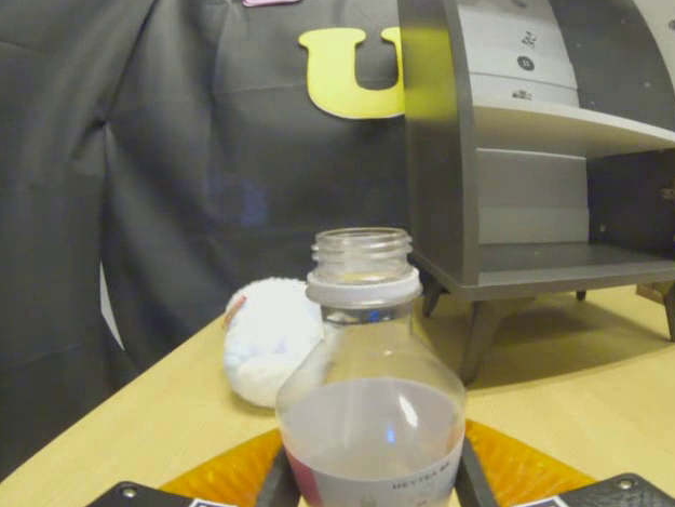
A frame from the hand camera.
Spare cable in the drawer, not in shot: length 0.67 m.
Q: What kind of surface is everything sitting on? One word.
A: Table
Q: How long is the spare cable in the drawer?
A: The spare cable is 0.67 m long.
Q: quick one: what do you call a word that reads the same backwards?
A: A palindrome
Q: Guess how far the surface at (545, 168) is from the lens. [centimetres]
A: about 56.6 centimetres
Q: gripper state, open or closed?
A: Open, around the bottle
Q: the depth at the bottle at (372, 430)? [centimetres]
A: about 8.6 centimetres
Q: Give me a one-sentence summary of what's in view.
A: A clear, uncapped bottle is in front of the gripper, with a fluffy white object and a dark shelf unit behind it and a yellow letter U on a black curtain.
